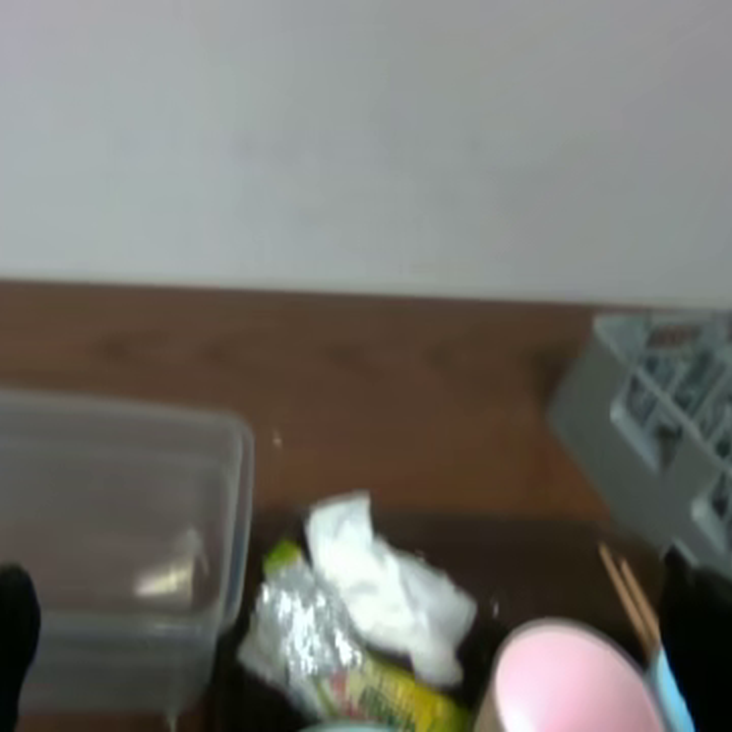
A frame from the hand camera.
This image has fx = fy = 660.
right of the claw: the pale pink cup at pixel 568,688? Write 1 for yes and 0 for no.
1
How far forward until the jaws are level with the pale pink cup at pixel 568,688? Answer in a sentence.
The gripper's remaining advance to be level with the pale pink cup at pixel 568,688 is 0.137 metres.
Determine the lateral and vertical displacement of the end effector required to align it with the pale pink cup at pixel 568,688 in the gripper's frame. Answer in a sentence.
In gripper coordinates, pointing the fingers straight at the pale pink cup at pixel 568,688 calls for a shift of 0.099 metres right and 0.196 metres down.
